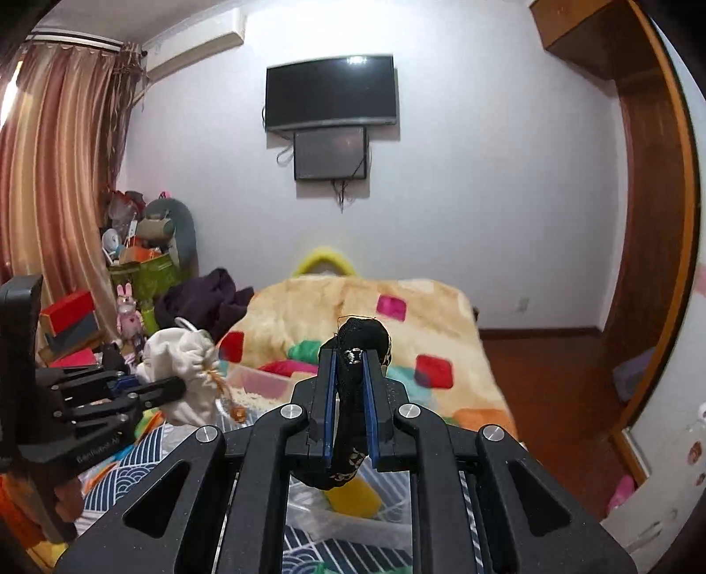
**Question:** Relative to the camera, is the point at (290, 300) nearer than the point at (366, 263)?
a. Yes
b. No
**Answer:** a. Yes

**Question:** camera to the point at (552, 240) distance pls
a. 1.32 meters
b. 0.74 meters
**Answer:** a. 1.32 meters

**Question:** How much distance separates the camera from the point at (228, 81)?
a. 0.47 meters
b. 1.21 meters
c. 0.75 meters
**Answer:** b. 1.21 meters

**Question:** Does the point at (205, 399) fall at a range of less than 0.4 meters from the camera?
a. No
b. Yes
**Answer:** b. Yes

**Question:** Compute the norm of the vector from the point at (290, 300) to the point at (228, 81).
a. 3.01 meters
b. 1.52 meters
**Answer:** b. 1.52 meters

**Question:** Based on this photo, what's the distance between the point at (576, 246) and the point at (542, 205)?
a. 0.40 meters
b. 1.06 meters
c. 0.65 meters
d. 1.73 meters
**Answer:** a. 0.40 meters

